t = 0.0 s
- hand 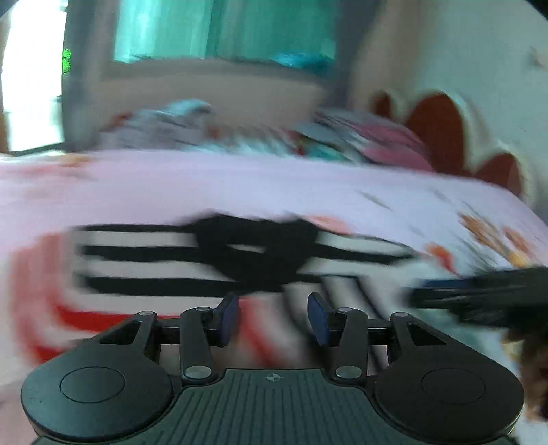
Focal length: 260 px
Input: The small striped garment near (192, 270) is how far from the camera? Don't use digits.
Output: twenty-one centimetres
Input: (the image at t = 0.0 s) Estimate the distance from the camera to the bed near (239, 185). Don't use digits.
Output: thirty-four centimetres
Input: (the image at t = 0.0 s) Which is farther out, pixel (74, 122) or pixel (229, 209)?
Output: pixel (74, 122)
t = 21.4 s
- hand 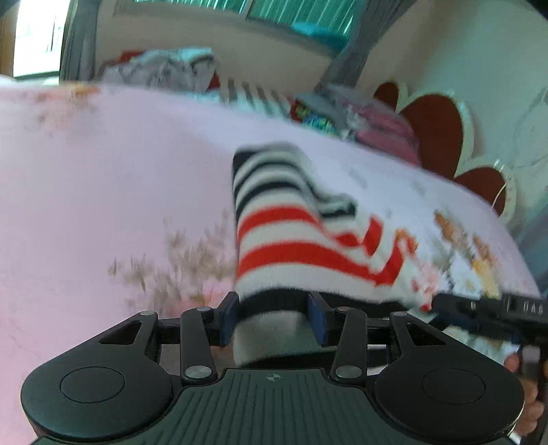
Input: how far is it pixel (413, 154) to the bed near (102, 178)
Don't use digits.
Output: one hundred twenty-eight centimetres
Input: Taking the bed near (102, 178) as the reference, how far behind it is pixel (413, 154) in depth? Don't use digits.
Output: eighty-eight centimetres
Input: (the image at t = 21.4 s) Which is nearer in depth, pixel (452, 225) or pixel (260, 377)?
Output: pixel (260, 377)
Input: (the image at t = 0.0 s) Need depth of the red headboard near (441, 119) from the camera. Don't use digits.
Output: one hundred thirteen centimetres
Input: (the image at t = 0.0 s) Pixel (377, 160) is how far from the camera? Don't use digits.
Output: ninety-three centimetres
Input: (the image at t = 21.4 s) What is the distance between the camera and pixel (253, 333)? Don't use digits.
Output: thirteen centimetres
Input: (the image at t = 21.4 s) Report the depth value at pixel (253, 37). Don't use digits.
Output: one hundred thirty-three centimetres
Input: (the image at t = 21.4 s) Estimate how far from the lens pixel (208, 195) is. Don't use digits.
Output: twenty-seven centimetres
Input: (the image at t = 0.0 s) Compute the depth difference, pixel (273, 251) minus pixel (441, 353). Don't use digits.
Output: eighteen centimetres
